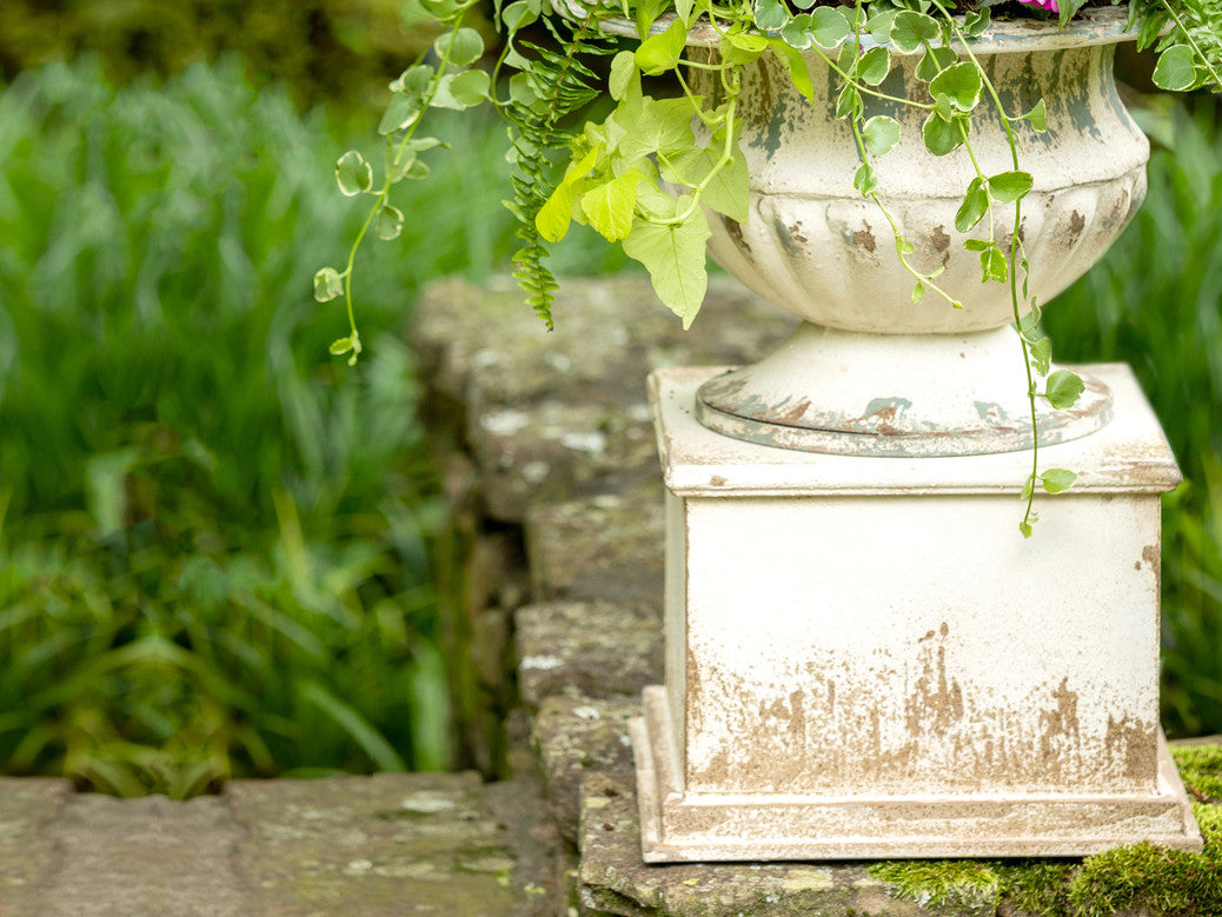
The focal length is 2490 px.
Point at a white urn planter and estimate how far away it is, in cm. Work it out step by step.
Pixel: (912, 506)
Opposite edges: (884, 852), (997, 26)
Apparent size = √((997 - 884)² + (852 - 26)²) = 834 px
Physical size ≈ 70.3 cm
Distance from the camera = focal length × physical size / apparent size = 2490 × 70.3 / 834 = 209.9 cm
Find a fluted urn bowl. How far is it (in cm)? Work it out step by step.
Pixel: (862, 276)
Opposite edges: (761, 442), (1121, 8)
Apparent size = √((1121 - 761)² + (442 - 8)²) = 564 px
Physical size ≈ 47.8 cm
Distance from the camera = focal length × physical size / apparent size = 2490 × 47.8 / 564 = 211.0 cm
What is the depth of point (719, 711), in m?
2.091
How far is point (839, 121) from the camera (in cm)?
206.2
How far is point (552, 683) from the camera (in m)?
2.560
